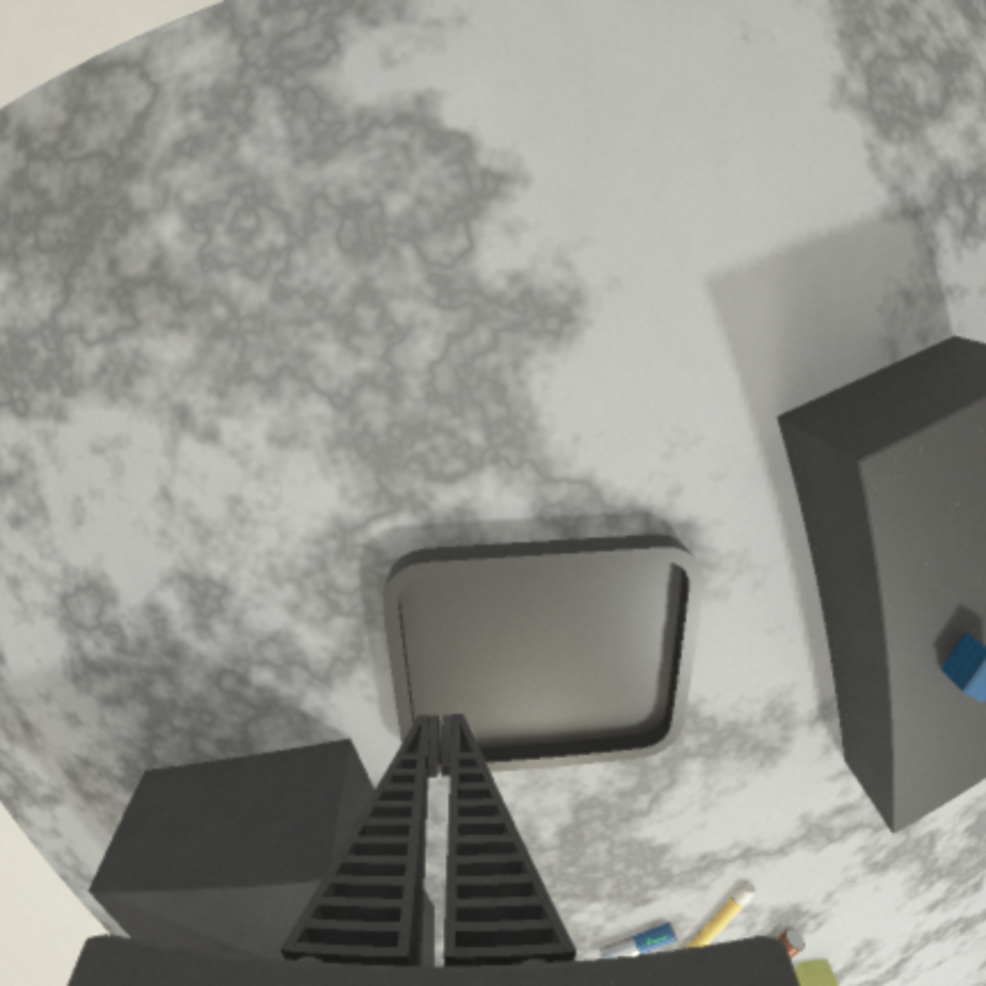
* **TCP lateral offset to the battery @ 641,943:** Right: 5 inches
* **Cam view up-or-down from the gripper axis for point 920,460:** Up
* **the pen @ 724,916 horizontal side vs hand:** Right
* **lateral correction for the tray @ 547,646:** Right
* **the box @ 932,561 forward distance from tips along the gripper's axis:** 2 inches
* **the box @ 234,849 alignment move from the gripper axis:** Left: 4 inches, down: 4 inches
